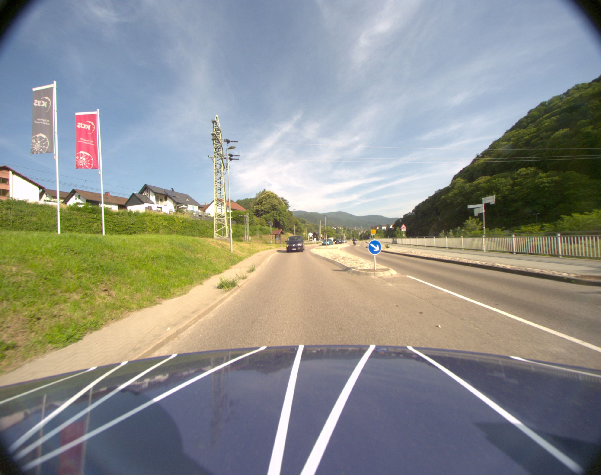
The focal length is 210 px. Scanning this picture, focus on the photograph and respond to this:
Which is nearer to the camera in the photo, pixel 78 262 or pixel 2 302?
pixel 2 302

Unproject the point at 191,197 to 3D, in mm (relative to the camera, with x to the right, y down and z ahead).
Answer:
(-33859, -12997, 64647)

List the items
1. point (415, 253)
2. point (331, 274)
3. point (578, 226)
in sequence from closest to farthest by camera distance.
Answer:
point (331, 274) → point (415, 253) → point (578, 226)

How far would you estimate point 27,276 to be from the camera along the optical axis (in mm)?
4099

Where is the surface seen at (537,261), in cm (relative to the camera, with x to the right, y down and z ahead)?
(1050, 99, 941)

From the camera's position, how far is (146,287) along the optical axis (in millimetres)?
5722

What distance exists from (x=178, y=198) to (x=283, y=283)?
200 ft

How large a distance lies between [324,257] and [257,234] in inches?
1887

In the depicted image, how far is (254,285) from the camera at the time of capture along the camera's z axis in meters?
7.83

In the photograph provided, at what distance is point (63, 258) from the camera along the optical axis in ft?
16.6

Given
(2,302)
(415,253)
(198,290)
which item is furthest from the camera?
(415,253)

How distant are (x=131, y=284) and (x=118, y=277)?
39 centimetres

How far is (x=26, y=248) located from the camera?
16.5ft

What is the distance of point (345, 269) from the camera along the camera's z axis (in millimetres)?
9941

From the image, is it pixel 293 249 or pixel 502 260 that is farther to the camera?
pixel 293 249

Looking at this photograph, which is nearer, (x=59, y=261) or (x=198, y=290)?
(x=59, y=261)

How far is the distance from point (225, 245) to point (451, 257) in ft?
55.4

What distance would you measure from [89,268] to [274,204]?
247 ft

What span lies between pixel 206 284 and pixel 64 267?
376 cm

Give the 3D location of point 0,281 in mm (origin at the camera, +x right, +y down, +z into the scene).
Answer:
(-5398, 739, 3782)

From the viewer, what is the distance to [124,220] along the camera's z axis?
101 feet

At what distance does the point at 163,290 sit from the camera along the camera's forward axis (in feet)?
20.0

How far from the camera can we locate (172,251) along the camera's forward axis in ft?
30.5
